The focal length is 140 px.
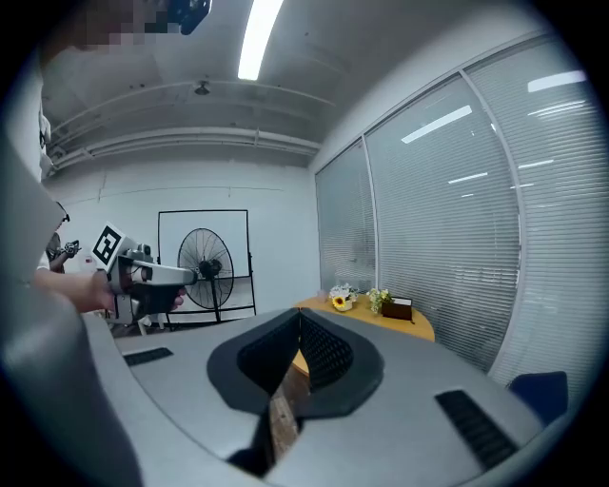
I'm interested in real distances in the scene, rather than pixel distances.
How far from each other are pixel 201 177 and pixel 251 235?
1.250m

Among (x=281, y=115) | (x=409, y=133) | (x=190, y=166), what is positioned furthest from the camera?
(x=281, y=115)

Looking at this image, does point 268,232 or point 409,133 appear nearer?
point 409,133

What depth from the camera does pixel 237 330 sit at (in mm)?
71

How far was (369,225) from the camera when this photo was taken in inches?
54.74

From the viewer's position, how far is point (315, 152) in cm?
222.9

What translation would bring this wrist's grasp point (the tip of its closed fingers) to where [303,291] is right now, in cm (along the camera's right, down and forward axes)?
(0.5, 83.9, 227.7)

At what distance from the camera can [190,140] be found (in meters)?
1.451

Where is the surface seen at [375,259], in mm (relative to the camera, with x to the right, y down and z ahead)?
(702, 192, 1308)

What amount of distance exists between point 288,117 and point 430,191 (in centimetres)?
269.8

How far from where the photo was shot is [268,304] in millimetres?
2187

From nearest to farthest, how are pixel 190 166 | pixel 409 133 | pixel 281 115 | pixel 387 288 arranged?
pixel 409 133 → pixel 387 288 → pixel 190 166 → pixel 281 115

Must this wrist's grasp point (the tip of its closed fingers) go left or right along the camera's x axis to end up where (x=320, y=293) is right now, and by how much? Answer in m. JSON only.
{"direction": "right", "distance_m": 0.156}

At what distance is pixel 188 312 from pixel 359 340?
245.5 cm

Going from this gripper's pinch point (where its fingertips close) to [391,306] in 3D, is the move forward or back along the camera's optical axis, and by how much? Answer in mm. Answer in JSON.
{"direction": "forward", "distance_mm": 744}

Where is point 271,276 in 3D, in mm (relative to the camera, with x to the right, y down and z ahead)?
(-502, 587, 2226)

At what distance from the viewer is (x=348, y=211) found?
166.7cm

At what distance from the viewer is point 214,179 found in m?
1.968

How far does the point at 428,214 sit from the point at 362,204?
70.7 cm

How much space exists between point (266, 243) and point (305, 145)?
1.672 m

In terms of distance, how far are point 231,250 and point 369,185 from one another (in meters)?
1.838

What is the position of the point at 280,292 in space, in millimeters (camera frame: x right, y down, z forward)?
(-375, 867, 2259)

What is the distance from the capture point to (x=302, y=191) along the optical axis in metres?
2.469

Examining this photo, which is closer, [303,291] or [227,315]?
[227,315]

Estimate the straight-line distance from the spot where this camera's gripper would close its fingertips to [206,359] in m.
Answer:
0.072

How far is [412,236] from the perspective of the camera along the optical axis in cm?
97.8
